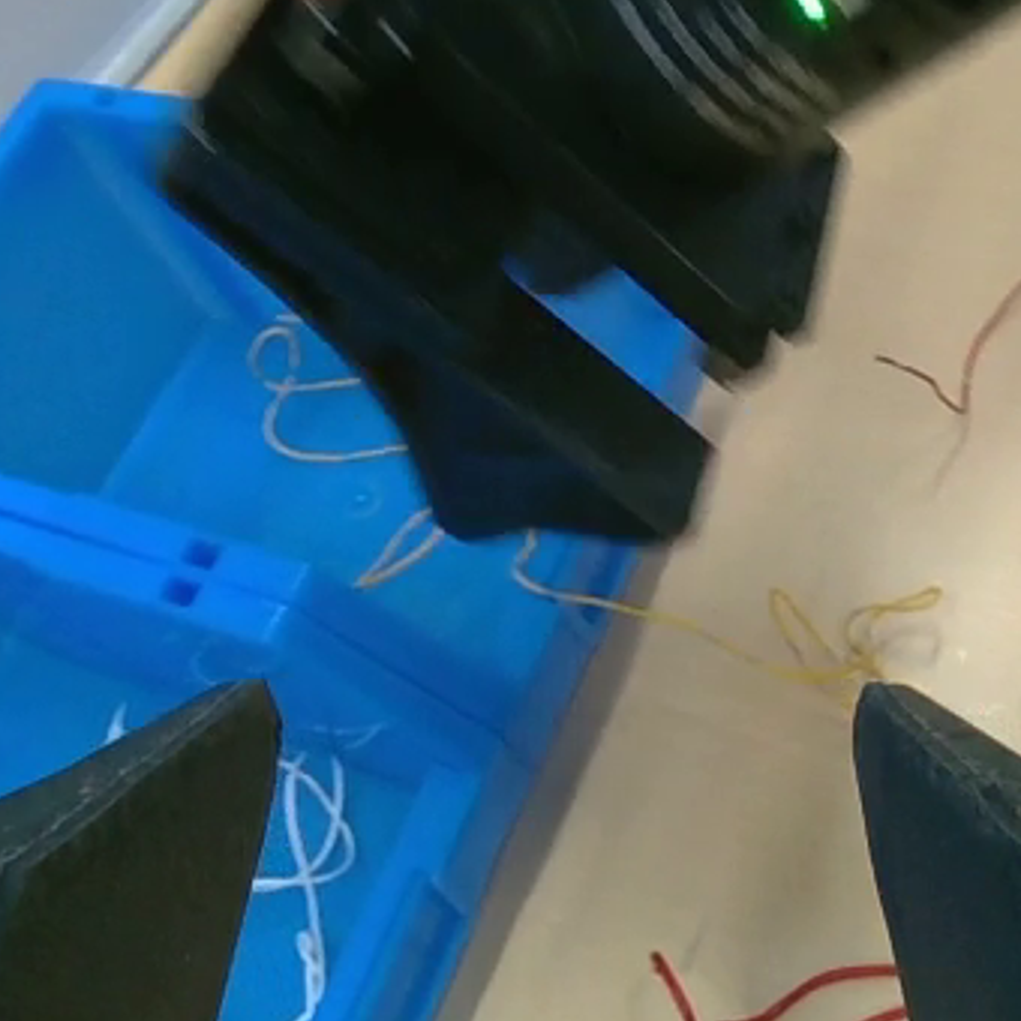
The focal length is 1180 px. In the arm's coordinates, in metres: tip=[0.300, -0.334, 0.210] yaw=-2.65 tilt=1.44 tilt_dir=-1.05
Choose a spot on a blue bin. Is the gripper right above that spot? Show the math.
Blue bin: at (43, 364)
Spot straight below the gripper: (779, 1006)
Error right in the image ≈ -0.232 m
Error up in the image ≈ 0.217 m
Image right, in the arm's axes = (cos(yaw), sin(yaw)) = (cos(-2.65), sin(-2.65)) = (-0.882, -0.472)
Image up, in the arm's axes = (-sin(yaw), cos(yaw)) = (0.472, -0.882)
Move = error right · image right + error up · image up = -0.232 · (-0.882, -0.472) + 0.217 · (0.472, -0.882) = (0.307, -0.082) m
New position = tip + move = (0.300, -0.334) + (0.307, -0.082) = (0.607, -0.416) m
Length of the move = √(0.307² + (-0.082)²) = 0.318 m
Lined up (within 0.02 m)? 0.318 ≥ 0.02, so no
